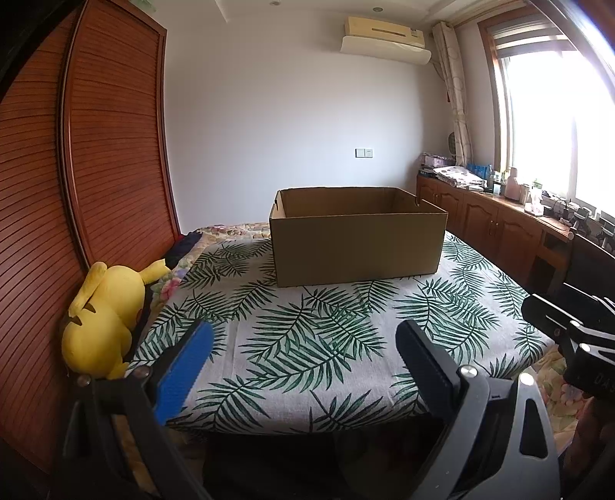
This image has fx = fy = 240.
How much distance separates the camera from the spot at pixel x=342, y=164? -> 2127 mm
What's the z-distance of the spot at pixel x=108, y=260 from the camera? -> 661 mm
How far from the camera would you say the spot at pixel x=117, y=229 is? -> 726 mm
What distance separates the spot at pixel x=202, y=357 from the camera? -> 95 mm
